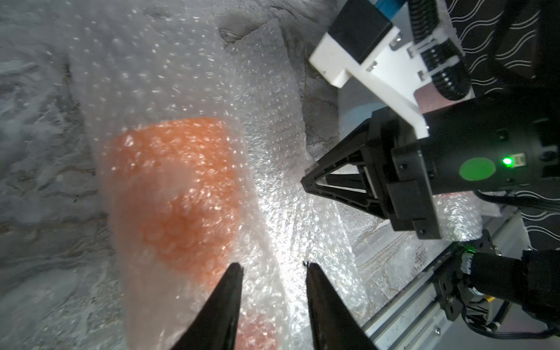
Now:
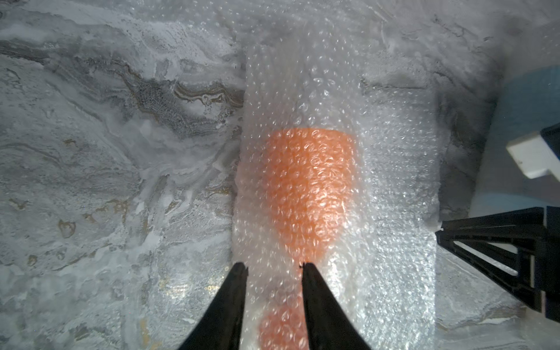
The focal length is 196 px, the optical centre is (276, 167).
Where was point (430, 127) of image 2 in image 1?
[282, 64]
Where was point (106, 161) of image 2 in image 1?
out of view
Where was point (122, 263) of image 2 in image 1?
out of view
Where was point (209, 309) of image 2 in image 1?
on the gripper
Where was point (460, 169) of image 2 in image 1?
[322, 100]
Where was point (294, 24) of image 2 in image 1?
out of view
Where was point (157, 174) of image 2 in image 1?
out of view
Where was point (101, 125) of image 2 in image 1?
out of view
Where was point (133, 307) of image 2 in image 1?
out of view
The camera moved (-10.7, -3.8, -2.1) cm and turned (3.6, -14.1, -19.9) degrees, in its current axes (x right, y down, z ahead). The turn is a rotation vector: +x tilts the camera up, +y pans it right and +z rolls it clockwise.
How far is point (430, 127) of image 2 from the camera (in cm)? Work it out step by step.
Same point in image 1: (282, 64)
Lens distortion: small, but non-square pixels can throw off triangulation
Depth by eye ≈ 27.6 cm
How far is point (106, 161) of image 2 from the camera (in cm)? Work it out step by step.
Same point in image 1: out of view, so can't triangulate
Depth by eye ≈ 19.2 cm
